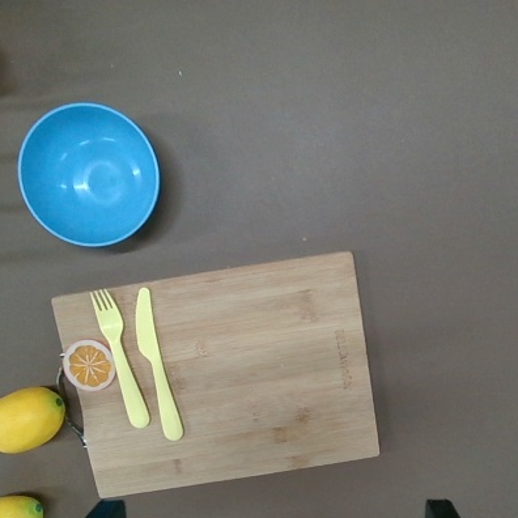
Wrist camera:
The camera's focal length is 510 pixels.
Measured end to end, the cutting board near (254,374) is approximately 0.338 metres.
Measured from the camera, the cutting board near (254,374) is 0.563 metres away.
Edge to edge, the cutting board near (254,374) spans 0.238 metres.
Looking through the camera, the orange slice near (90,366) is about 0.552 metres away.
